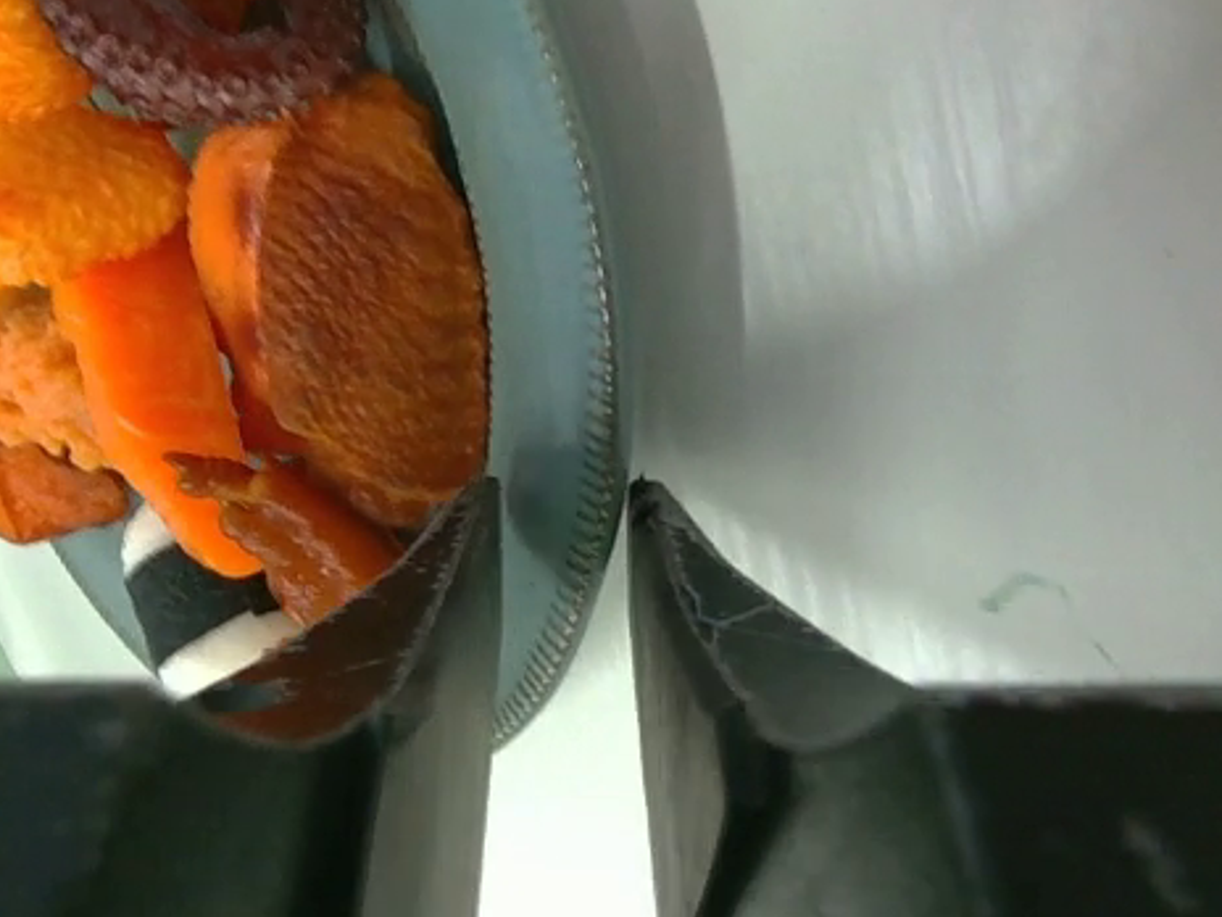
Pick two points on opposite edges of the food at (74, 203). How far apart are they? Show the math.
True span ≈ 2.3 cm
Edges: (60, 112), (85, 266)
Apparent span = √((85 - 60)² + (266 - 112)²) = 156 px
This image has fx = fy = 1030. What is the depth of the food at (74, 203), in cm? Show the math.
Distance = focal length × true span / apparent span = 1030 × 2.3 / 156 = 15.2 cm
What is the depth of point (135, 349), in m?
0.16
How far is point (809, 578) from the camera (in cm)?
14.5
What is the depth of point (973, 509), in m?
0.13
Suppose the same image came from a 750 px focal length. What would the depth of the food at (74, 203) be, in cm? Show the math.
Distance = focal length × true span / apparent span = 750 × 2.3 / 156 = 11.1 cm
